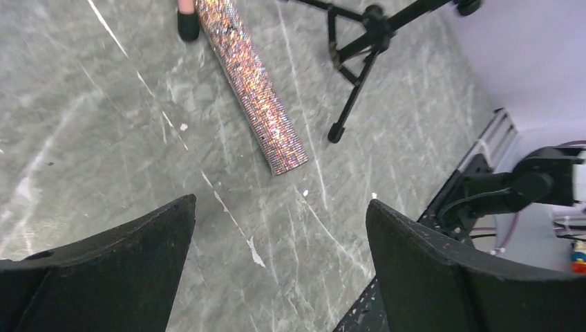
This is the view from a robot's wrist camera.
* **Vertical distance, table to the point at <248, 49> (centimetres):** 4
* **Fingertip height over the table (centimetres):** 14
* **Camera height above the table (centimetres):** 27
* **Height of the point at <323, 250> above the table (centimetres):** 0
